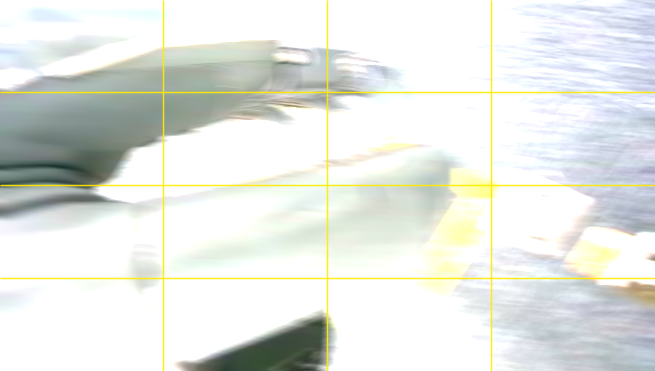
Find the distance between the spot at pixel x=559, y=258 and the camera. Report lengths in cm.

58.8 cm

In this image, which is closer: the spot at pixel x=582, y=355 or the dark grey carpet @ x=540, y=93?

the dark grey carpet @ x=540, y=93

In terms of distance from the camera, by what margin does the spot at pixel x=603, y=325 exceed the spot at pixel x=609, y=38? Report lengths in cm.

11.0 cm

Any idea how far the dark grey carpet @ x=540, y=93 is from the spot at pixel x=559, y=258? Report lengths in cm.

29.2 cm

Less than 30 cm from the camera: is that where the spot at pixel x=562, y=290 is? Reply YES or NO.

NO

